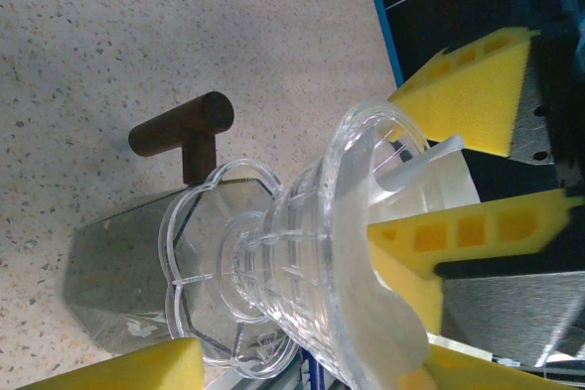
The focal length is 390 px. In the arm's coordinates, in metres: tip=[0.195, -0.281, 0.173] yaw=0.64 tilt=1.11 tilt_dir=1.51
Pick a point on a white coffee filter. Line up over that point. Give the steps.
White coffee filter: at (378, 314)
Spot straight below the gripper: (41, 341)
Offset right in the picture ~ 0.005 m
Offset up in the picture ~ 0.010 m
Picture right, in the arm's axes = (cos(yaw), sin(yaw)) = (cos(0.64), sin(0.64)) = (0.802, 0.597)
Picture up, in the arm's axes = (-sin(yaw), cos(yaw)) = (-0.597, 0.802)
Move = offset right * picture right + offset up * picture up = 0.005 * (0.802, 0.597) + 0.010 * (-0.597, 0.802) = (-0.002, 0.011) m
New position = tip + move = (0.195, -0.281) + (-0.002, 0.011) = (0.193, -0.270) m
Distance to move = sqrt((-0.002)**2 + 0.011**2) = 0.011 m
Lined up before the move (within 0.02 m)? 0.011 < 0.02, so yes
